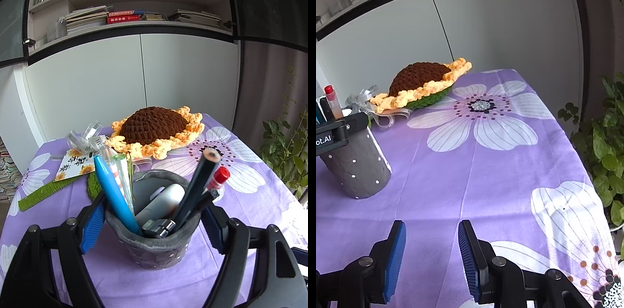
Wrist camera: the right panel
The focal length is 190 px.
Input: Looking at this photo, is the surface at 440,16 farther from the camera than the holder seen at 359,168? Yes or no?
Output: yes
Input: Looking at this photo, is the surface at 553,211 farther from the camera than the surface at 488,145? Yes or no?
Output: no
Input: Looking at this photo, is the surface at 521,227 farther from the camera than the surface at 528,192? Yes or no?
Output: no
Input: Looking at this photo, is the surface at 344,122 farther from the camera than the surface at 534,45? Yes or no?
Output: no
